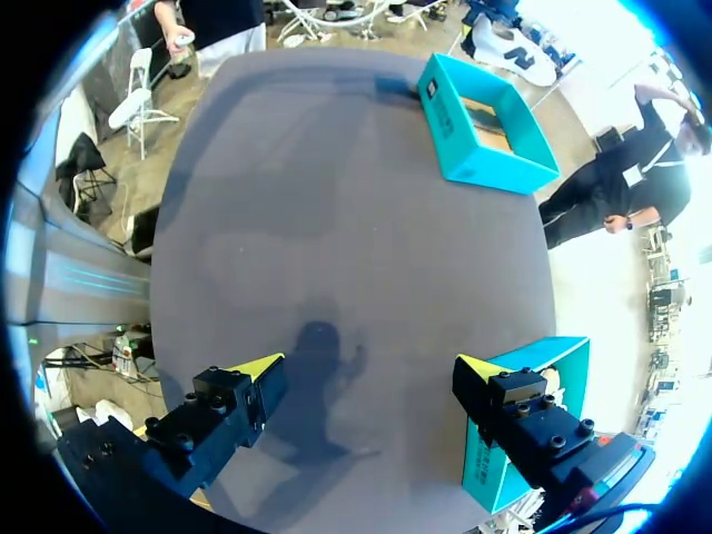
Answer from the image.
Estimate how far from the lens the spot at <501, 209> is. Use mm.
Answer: 509mm or so.
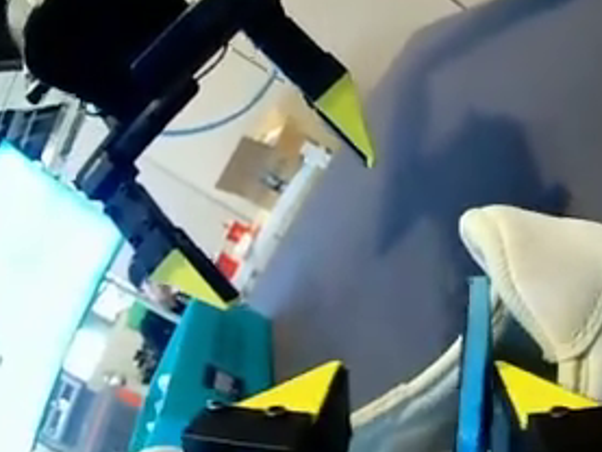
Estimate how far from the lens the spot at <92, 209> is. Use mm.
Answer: 1599mm or so.
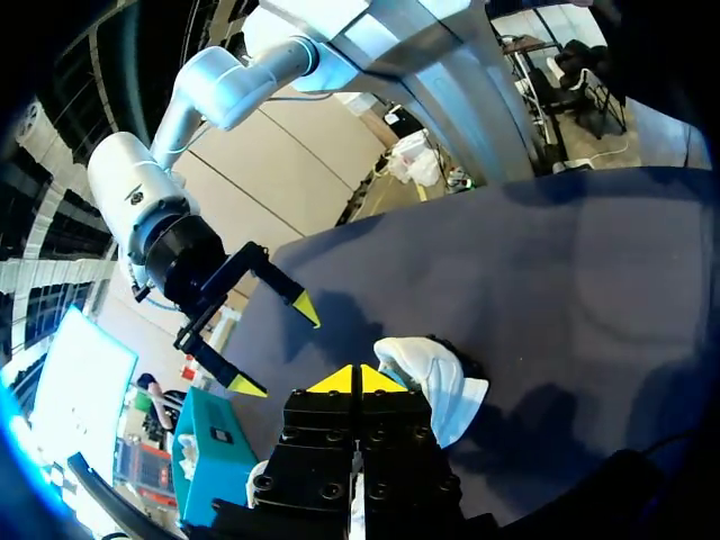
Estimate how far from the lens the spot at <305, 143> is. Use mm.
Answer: 2239mm or so.
